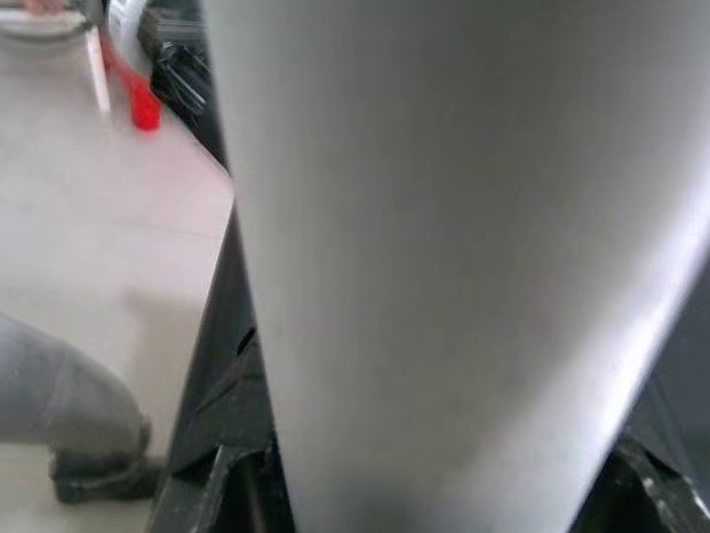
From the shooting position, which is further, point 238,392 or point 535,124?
point 238,392

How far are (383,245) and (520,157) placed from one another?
1.4cm

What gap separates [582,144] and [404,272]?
1.9cm

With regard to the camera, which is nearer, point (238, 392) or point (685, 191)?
point (685, 191)

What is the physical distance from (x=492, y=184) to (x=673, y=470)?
51 mm

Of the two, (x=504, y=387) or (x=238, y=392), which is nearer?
(x=504, y=387)

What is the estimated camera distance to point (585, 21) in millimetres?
35

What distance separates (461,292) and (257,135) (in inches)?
0.98

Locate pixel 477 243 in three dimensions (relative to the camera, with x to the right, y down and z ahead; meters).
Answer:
(0.011, -0.002, 0.042)

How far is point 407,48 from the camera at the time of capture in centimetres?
3.7

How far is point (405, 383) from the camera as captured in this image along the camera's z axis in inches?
1.97

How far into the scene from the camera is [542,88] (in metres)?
0.037

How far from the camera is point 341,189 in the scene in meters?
0.043

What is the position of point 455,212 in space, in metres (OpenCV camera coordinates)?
(0.009, -0.005, 0.041)

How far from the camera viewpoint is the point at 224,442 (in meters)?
0.062

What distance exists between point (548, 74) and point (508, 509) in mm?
48

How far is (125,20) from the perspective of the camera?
0.553 feet

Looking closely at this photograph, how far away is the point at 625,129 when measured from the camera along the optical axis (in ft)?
0.126

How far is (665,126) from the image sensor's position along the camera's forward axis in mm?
39

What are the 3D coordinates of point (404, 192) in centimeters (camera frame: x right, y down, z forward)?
(0.4, -0.7, 4.1)

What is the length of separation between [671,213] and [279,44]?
0.039 metres
